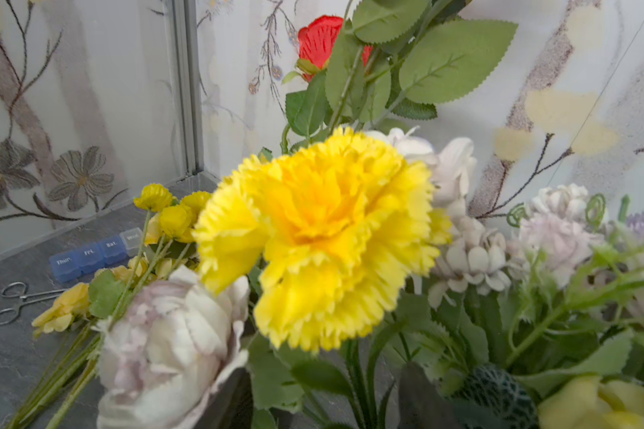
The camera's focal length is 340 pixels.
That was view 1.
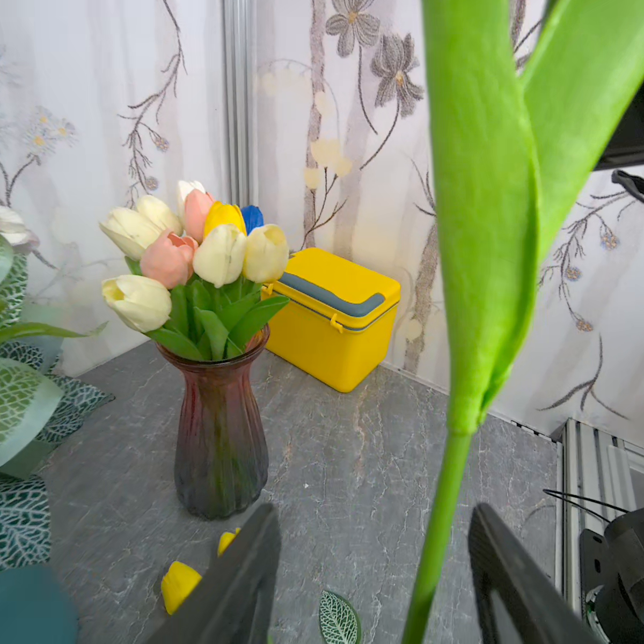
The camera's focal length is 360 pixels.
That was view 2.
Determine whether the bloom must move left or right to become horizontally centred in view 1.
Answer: right
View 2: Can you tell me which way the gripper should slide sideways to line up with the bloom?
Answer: left
